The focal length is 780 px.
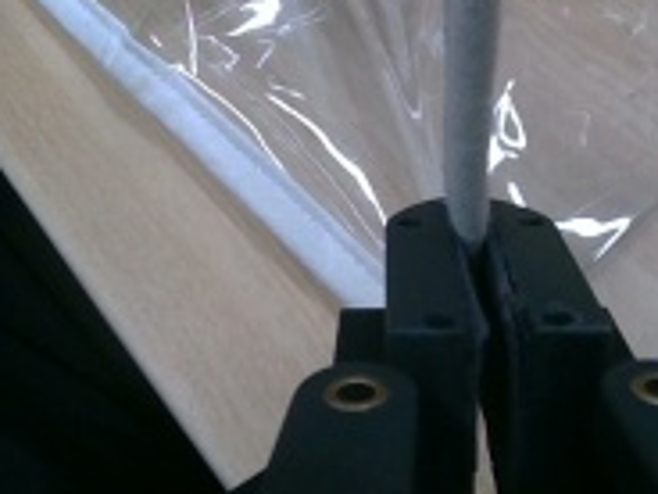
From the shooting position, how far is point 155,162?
6.95 inches

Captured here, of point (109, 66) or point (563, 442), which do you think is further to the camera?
point (109, 66)

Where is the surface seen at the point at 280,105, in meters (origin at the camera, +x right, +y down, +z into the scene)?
(-0.010, -0.032, 0.175)

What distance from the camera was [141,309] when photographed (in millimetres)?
160

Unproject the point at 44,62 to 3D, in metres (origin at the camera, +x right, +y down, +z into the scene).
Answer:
(-0.067, -0.044, 0.189)

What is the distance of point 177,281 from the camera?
16.2 cm

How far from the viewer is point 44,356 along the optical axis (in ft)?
0.802

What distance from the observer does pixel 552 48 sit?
171 mm

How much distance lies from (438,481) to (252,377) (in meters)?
0.078

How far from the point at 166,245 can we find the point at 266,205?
2.2 cm

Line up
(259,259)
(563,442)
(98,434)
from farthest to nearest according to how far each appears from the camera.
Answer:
(98,434) > (259,259) > (563,442)

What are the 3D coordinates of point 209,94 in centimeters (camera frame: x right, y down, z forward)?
(-2.7, -3.5, 17.8)

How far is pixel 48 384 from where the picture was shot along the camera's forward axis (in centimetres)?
23.9

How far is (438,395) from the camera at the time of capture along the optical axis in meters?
0.075

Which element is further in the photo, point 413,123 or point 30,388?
point 30,388

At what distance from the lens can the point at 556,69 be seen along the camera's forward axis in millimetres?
168

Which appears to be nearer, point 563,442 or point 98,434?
point 563,442

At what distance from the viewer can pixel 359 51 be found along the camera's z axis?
180 millimetres

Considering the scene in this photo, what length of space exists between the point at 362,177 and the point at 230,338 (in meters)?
0.043

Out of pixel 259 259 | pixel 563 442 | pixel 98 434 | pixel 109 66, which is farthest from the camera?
pixel 98 434

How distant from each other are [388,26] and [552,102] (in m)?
0.045

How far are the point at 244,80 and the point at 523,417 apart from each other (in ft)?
0.401
